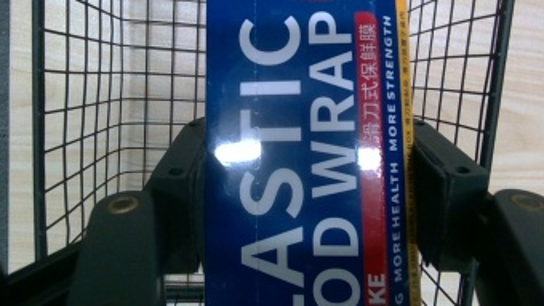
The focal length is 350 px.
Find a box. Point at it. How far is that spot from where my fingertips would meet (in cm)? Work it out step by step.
Where the fingertips would meet: at (300, 141), depth ≈ 11.4 cm
Box: at (311, 249), depth ≈ 6.9 cm
Forward = object depth - fingertip depth = 6.9 - 11.4 = -4.5 cm
Right of the fingertips ≈ -0.1 cm
Down from the fingertips ≈ 1.9 cm
Distance = √(forward² + right² + down²) = √((-4.5)² + (-0.1)² + 1.9²) = 4.9 cm
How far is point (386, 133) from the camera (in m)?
0.07
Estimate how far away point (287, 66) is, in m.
0.07
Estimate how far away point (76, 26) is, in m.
0.17
